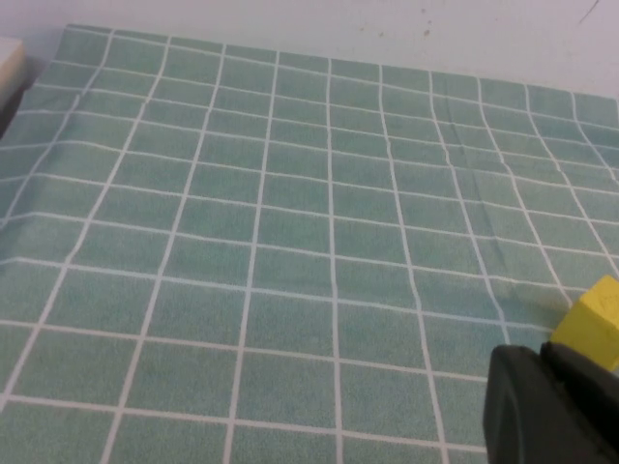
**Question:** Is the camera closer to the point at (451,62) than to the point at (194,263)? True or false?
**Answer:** False

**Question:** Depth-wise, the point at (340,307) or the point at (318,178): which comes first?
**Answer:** the point at (340,307)

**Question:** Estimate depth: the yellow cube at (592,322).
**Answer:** The depth is 32cm.

